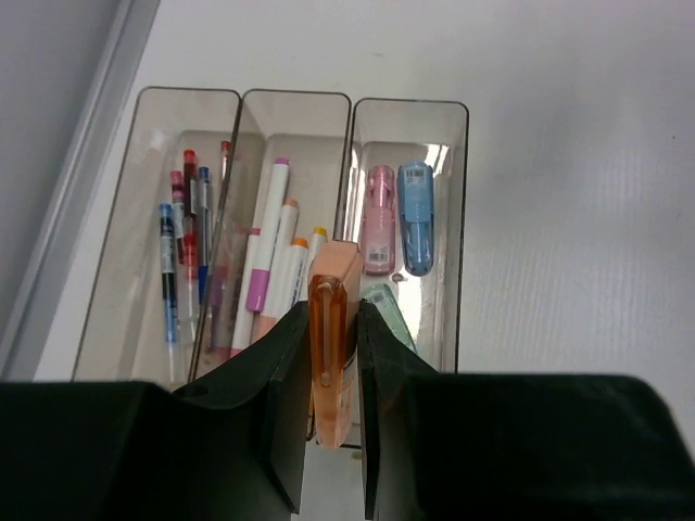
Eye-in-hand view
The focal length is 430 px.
line length the orange marker seen at (337, 271) to the surface at (141, 266): 10.9 inches
